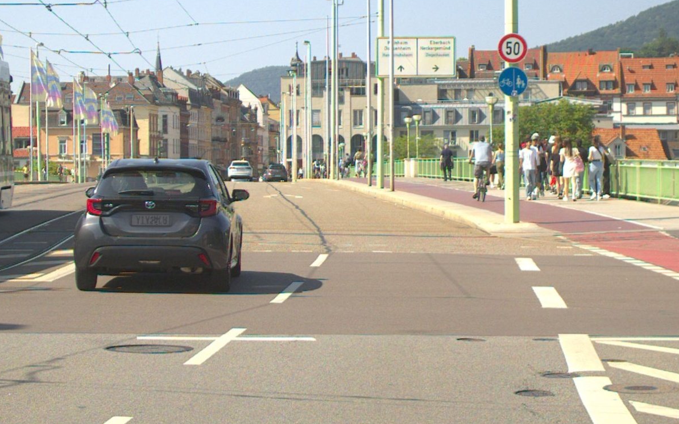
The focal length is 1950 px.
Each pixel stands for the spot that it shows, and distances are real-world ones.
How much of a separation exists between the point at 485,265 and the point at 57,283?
7.00m

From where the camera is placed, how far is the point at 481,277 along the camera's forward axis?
80.2ft

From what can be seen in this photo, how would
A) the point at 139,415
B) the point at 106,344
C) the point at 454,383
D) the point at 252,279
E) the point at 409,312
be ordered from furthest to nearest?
the point at 252,279
the point at 409,312
the point at 106,344
the point at 454,383
the point at 139,415

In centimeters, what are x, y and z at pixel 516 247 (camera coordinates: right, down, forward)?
(283, 56, 3142)

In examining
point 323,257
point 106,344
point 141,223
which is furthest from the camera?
point 323,257

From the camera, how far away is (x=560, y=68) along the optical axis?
1520 inches

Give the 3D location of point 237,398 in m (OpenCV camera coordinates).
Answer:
(-0.63, 1.16, 12.15)

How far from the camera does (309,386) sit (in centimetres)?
1312

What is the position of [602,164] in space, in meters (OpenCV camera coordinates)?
(6.80, -1.23, 50.72)

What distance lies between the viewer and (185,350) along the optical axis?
15318 mm

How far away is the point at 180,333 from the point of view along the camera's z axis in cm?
1654

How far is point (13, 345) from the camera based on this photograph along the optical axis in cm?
1543

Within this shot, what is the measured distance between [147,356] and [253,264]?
1115 centimetres

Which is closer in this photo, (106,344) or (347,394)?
(347,394)

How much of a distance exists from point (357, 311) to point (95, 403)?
7.42m

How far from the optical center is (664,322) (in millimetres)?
18453

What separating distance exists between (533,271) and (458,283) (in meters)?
2.49

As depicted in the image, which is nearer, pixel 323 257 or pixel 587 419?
pixel 587 419

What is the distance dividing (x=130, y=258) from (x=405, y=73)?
54536 millimetres

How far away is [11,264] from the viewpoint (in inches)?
1010

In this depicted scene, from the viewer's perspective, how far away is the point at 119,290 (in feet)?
69.9

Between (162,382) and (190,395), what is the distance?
0.67 meters

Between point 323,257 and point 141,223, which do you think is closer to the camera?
point 141,223
